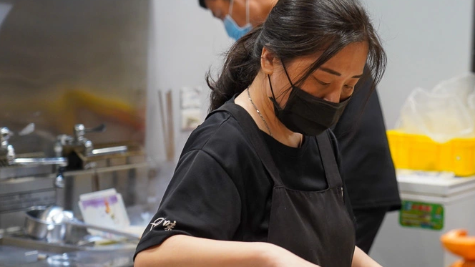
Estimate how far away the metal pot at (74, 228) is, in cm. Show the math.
Edge pixels: (24, 220), (138, 236)
Real size ≈ 39.0 cm
Apparent size = √((138 - 24)² + (236 - 220)²) = 115 px
Focal length ≈ 830 px
Depth = focal length · real size / apparent size = 830 · 39.0 / 115 = 281.5 cm
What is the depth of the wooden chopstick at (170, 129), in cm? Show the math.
Edge pixels: (169, 90), (171, 161)
Real size ≈ 31.9 cm
Apparent size = √((171 - 169)² + (161 - 90)²) = 71 px
Depth = focal length · real size / apparent size = 830 · 31.9 / 71 = 372.9 cm
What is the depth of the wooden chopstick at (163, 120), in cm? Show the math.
Edge pixels: (159, 89), (167, 160)
Real size ≈ 31.4 cm
Apparent size = √((167 - 159)² + (160 - 89)²) = 71 px
Depth = focal length · real size / apparent size = 830 · 31.4 / 71 = 367.1 cm
